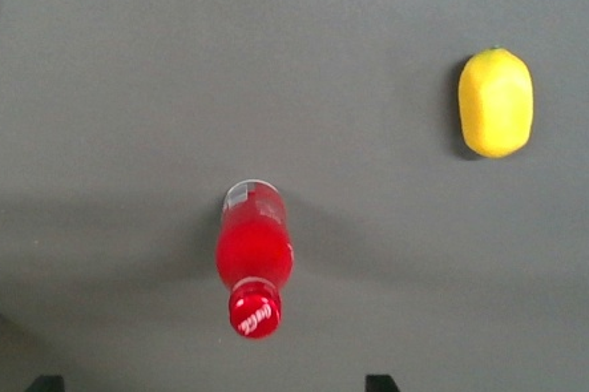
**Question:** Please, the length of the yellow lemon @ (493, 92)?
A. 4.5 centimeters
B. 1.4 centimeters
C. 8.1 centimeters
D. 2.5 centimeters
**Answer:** C.

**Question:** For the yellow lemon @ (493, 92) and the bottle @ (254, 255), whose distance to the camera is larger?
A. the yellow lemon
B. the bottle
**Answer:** A.

